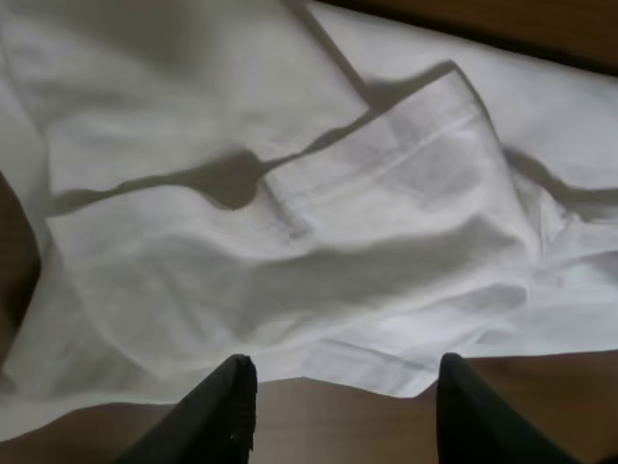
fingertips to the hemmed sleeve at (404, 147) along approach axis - 9.9 cm
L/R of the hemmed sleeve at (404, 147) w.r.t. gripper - right
